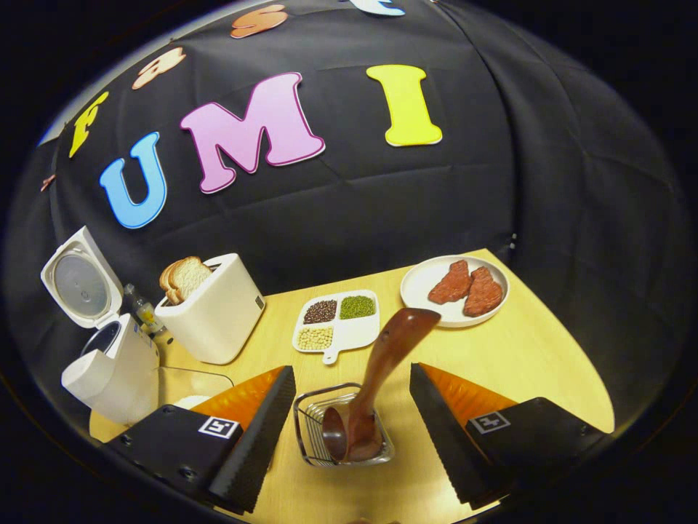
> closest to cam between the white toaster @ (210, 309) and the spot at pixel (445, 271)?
Going with the white toaster @ (210, 309).
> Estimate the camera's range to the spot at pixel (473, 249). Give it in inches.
Around 26.8 inches.
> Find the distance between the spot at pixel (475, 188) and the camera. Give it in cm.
The camera is 58.3 centimetres from the spot at pixel (475, 188).
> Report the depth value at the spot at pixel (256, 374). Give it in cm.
It's roughly 33.8 centimetres from the lens.
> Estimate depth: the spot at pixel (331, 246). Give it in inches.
About 24.9 inches.
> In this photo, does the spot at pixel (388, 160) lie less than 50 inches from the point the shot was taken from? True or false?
True.
